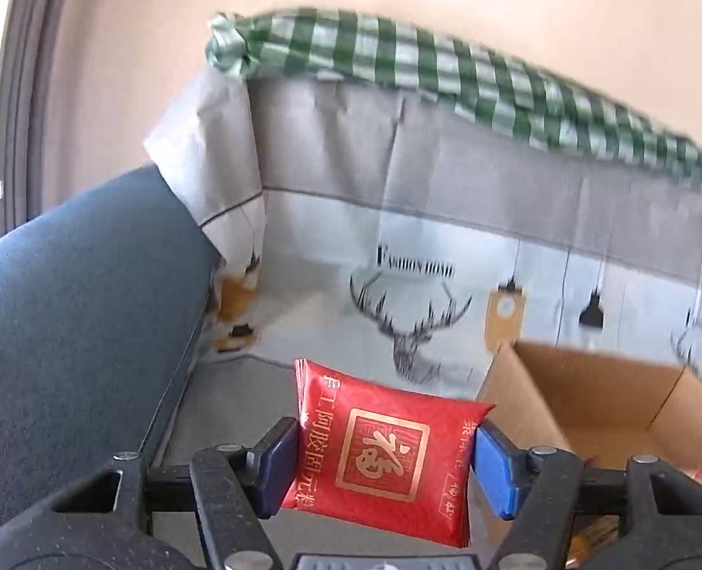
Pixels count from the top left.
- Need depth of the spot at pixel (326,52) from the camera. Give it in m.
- 0.588 m
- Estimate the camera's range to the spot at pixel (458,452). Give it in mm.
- 127 mm
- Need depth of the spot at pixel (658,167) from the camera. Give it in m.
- 0.684 m
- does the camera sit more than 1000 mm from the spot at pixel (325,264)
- No
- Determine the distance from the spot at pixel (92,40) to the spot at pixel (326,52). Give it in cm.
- 50.8 cm
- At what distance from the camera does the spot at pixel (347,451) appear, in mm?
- 131 mm
